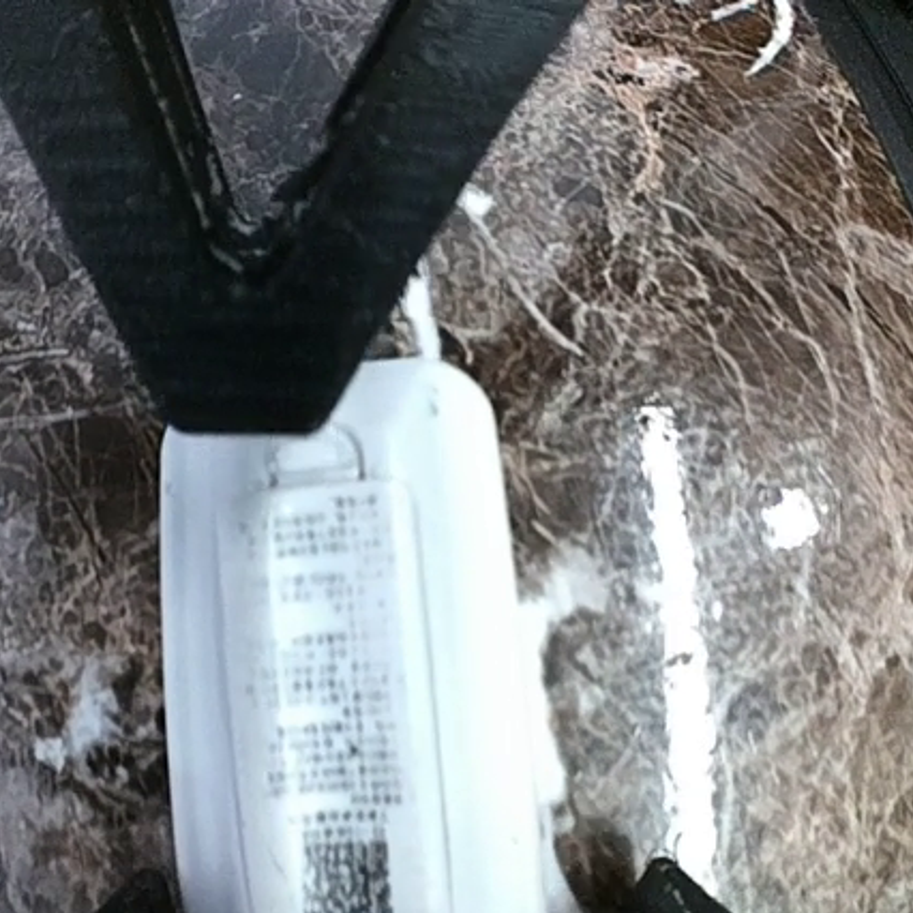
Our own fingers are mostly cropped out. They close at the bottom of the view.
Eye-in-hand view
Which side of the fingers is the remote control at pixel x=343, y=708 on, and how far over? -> 8 millimeters left
